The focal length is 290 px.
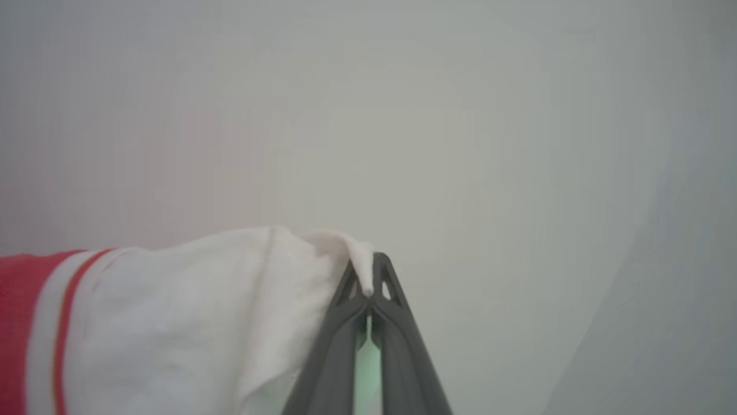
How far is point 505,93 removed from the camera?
0.909 ft

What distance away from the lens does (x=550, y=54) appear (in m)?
0.287

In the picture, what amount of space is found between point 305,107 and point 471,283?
20.8 cm

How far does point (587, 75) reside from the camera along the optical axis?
29.8 centimetres

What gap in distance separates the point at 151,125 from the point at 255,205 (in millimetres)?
97

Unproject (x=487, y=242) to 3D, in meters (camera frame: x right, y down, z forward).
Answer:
(0.107, 0.032, 0.267)

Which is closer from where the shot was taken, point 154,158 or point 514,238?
point 154,158

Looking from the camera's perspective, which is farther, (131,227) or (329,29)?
(329,29)

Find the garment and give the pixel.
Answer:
[164,329]

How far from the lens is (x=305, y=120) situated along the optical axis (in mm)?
258

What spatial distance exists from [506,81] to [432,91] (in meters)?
0.079

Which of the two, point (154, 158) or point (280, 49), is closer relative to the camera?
point (154, 158)

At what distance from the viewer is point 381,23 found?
0.871ft

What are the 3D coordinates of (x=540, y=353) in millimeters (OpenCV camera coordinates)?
(150, 128, 256)

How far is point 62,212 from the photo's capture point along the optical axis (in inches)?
8.09

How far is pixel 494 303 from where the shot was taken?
25.4 cm

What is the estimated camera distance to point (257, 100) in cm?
25.6

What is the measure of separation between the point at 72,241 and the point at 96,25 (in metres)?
0.171
